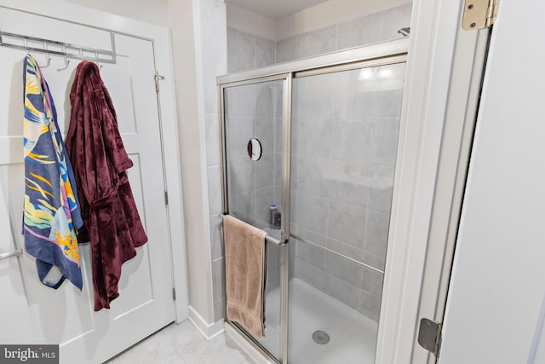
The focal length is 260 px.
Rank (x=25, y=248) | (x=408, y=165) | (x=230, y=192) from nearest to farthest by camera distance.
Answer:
1. (x=408, y=165)
2. (x=25, y=248)
3. (x=230, y=192)

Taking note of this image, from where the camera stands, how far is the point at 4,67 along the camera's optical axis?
1.09 metres

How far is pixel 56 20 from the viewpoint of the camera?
1.18 m

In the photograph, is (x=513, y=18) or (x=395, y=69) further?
(x=395, y=69)

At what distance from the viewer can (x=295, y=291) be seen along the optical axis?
1.72 metres

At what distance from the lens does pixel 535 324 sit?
0.45m

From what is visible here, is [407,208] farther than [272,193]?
No

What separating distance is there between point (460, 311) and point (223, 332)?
169 cm

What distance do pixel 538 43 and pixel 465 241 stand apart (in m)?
0.36

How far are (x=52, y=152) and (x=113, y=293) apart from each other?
0.79m

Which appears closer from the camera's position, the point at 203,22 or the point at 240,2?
the point at 203,22

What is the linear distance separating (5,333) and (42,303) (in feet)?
0.56

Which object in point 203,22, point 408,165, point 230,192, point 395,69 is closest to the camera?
point 408,165

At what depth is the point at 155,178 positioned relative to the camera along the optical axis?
5.32 ft

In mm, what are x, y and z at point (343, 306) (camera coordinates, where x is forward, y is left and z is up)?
(1916, -530, -927)

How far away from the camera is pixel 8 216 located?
1.17m

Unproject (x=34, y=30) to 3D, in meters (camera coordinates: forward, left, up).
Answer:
(1.14, 1.05, 0.67)

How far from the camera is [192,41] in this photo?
4.66ft

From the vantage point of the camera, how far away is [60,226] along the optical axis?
3.88 ft

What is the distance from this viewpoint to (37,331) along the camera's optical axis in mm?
1321

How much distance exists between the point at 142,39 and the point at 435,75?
4.96ft

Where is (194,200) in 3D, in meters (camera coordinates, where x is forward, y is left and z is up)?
(1.67, 0.51, -0.12)

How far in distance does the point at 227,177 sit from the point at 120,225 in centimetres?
66
